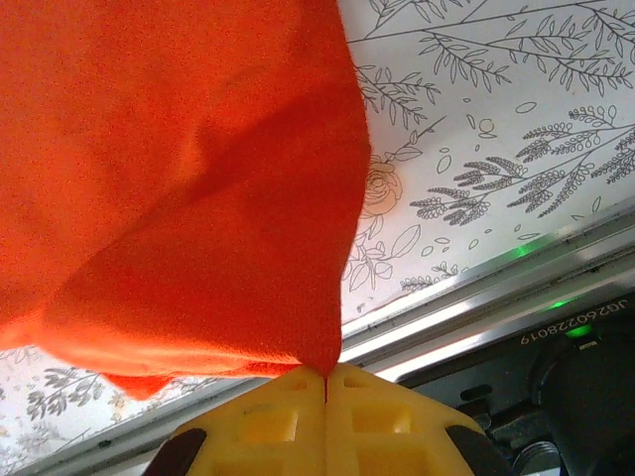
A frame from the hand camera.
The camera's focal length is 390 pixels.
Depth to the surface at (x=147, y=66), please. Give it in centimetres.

about 18.3 centimetres

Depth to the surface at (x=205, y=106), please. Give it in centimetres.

about 18.3 centimetres

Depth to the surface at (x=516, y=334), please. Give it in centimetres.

about 19.2 centimetres

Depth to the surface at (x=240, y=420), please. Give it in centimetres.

about 6.9 centimetres

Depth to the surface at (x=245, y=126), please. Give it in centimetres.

about 18.4 centimetres

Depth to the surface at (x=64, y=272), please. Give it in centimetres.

about 22.5 centimetres

